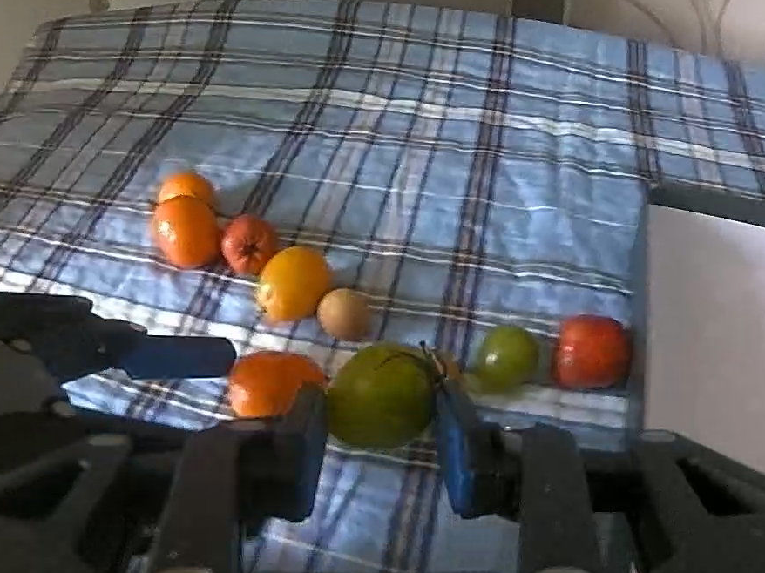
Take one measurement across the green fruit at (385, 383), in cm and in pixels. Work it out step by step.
Actual size: about 2.5 cm
Opposite edges: (375, 450), (392, 343)
Size in the image = sqrt((392 - 375)^2 + (450 - 343)^2) = 108 px
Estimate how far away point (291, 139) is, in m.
0.425
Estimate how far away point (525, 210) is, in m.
0.361
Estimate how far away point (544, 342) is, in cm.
29.2
